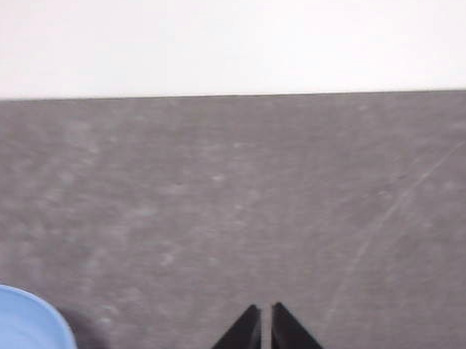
- Robot self-check: advance 50 mm in gripper direction; still short of the blue plate @ <6, 348>?
- yes
- In the wrist cam, what up/down offset separates the end effector's pointing axis from the blue plate @ <6, 348>? Roughly is fine.
- down: 104 mm
- If the gripper were to line up with the blue plate @ <6, 348>, would it shift left or right?
- left
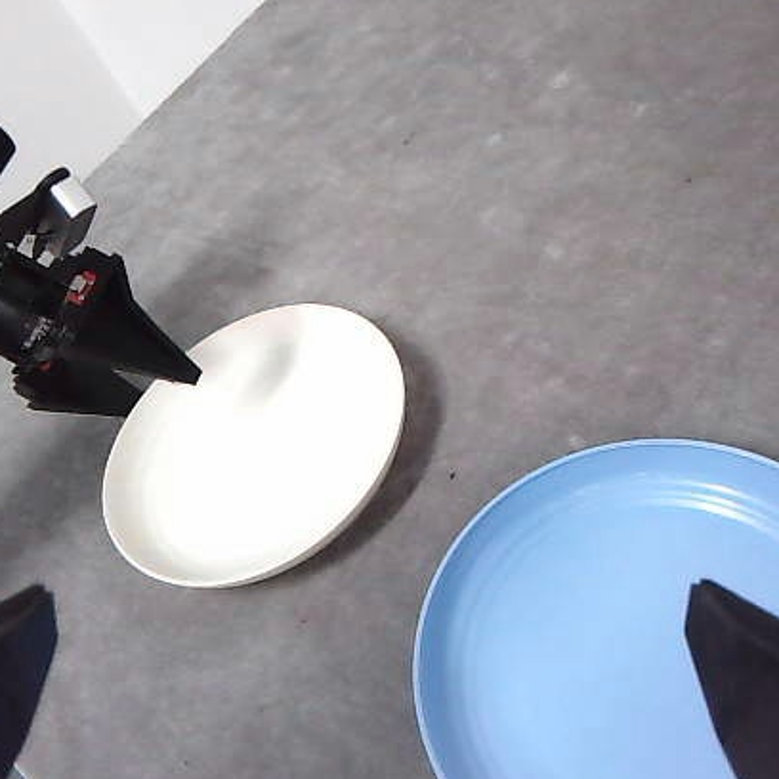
- Robot self-check: advance 80 mm in gripper direction; still short of the blue plate @ <566, 722>?
- yes
- In the wrist cam, what up/down offset separates the end effector's pointing axis from the blue plate @ <566, 722>? Roughly is fine.
- down: 182 mm
- If the gripper were to line up with the white plate @ <237, 472>, would it shift left or right?
- left
